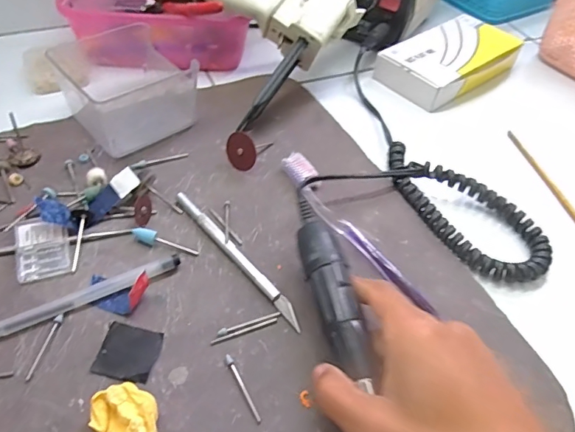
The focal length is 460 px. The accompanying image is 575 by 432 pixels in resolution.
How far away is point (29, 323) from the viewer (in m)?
0.274

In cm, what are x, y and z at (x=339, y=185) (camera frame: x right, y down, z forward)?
(4.1, -2.5, 37.9)

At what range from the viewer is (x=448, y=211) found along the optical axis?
1.238ft

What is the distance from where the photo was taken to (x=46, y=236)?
307mm

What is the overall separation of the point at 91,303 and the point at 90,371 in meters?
0.045

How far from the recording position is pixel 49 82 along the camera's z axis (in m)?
0.418

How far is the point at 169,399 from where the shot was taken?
0.843ft

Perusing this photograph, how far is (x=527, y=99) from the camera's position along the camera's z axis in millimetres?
492

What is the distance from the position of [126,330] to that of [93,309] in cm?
2.7

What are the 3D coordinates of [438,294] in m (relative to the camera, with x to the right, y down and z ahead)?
(0.102, 0.053, 0.320)

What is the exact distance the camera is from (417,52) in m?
0.477

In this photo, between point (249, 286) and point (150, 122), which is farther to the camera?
point (150, 122)

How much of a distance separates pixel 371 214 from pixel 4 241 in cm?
27.0

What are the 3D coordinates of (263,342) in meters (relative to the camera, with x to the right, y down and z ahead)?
(-0.016, 0.078, 0.287)

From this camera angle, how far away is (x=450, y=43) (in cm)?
49.6

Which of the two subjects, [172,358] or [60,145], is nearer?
[172,358]

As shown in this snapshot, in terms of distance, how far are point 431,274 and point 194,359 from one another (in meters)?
0.174

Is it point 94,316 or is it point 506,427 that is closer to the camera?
point 506,427

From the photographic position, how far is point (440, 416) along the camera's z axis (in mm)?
201

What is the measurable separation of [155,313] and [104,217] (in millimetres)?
90

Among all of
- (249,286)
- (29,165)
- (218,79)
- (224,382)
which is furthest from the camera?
(218,79)

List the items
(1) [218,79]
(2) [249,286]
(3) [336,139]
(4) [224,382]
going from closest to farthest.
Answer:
(4) [224,382] < (2) [249,286] < (3) [336,139] < (1) [218,79]

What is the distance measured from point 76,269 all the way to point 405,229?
24.1cm
